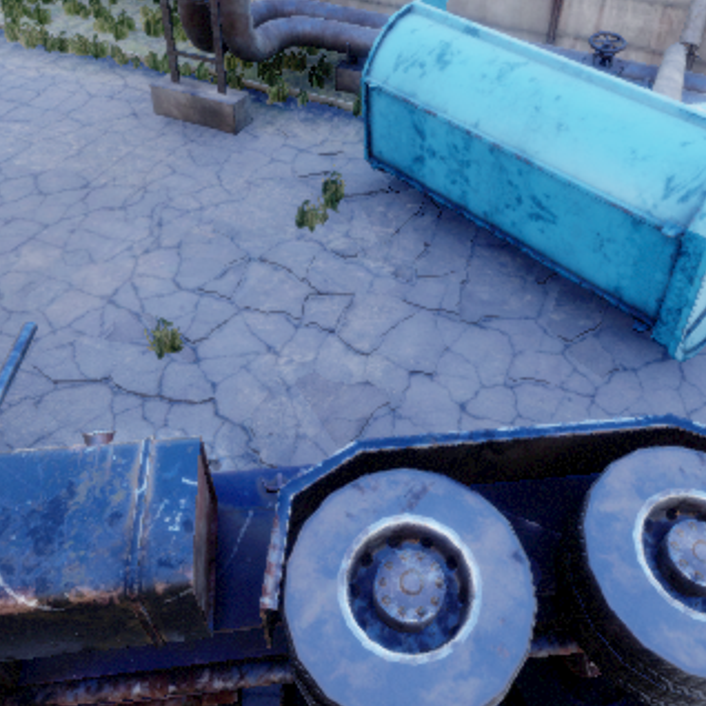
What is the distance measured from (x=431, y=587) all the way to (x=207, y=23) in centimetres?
1182

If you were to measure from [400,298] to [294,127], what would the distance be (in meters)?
5.14

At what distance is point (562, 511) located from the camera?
4609 mm

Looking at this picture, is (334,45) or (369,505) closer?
(369,505)

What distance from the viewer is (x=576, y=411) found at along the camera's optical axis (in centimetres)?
811

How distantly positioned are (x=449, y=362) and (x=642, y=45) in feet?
31.7

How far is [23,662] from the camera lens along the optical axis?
4.68m

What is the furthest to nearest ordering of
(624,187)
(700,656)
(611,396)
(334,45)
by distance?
(334,45)
(611,396)
(624,187)
(700,656)

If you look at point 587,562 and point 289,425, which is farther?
point 289,425

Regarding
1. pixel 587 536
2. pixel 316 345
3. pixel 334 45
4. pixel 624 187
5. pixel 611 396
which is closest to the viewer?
pixel 587 536

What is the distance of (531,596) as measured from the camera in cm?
366

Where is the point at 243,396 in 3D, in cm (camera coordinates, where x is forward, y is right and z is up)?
(824, -121, -45)

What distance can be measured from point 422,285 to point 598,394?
2751 mm

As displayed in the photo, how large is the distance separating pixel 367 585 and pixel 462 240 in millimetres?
7335

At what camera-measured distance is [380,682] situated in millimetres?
3426

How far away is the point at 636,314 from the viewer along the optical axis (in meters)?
8.29

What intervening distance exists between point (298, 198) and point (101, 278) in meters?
3.21

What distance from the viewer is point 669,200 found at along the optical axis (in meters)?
7.30

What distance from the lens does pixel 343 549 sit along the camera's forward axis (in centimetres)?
378

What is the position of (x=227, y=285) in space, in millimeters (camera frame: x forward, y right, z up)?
(9589, -1648, 944)

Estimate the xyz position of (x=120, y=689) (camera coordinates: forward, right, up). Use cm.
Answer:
(460, -137, -198)

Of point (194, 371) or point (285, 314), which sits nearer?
point (194, 371)

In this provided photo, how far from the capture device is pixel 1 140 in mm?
12350
